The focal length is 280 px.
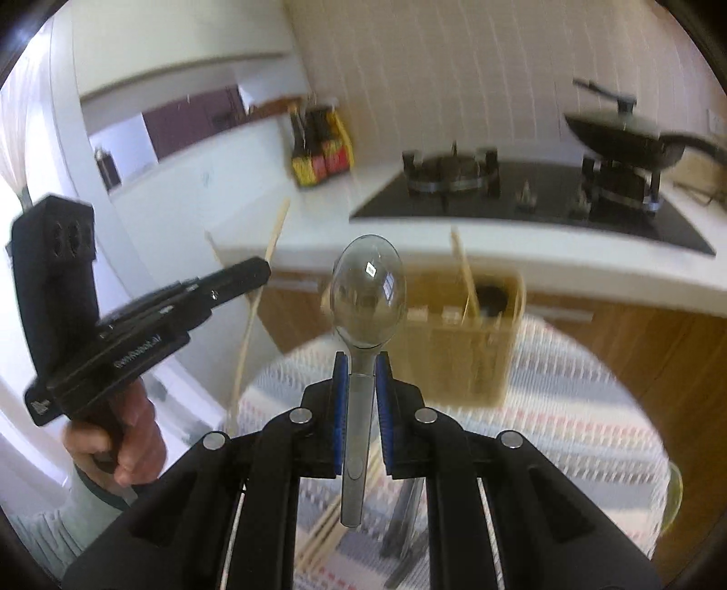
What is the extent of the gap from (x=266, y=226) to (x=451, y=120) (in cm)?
62.5

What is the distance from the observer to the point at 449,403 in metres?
0.292

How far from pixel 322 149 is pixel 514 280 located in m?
0.724

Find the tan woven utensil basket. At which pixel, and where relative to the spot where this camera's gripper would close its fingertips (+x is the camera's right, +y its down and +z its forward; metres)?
(459, 336), offset (0.077, -0.004, 0.083)

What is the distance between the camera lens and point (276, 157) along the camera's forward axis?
73.5 cm

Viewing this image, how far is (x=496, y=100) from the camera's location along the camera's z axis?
591mm

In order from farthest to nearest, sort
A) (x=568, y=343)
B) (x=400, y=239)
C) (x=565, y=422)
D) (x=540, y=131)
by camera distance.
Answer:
1. (x=540, y=131)
2. (x=400, y=239)
3. (x=568, y=343)
4. (x=565, y=422)

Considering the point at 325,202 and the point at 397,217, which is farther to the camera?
the point at 325,202

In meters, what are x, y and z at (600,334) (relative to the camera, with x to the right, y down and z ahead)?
(0.368, 0.061, 0.311)

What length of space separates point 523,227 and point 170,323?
41.6 centimetres

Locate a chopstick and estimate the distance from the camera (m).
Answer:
(466, 277), 0.243 m

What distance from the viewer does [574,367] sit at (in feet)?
0.869

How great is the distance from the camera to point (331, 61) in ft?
2.272

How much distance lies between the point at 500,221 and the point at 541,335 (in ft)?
0.576

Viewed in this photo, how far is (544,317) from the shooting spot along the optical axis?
33.7 centimetres

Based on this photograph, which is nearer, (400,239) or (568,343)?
(568,343)

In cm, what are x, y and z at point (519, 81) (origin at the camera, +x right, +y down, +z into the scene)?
(44.0, -60.2, 51.4)

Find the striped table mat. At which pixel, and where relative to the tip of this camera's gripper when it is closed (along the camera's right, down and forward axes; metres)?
[568,418], offset (0.228, 0.100, 0.095)

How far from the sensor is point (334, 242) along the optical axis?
1.465ft

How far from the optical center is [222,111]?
3.033 ft

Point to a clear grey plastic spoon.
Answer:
[367, 291]
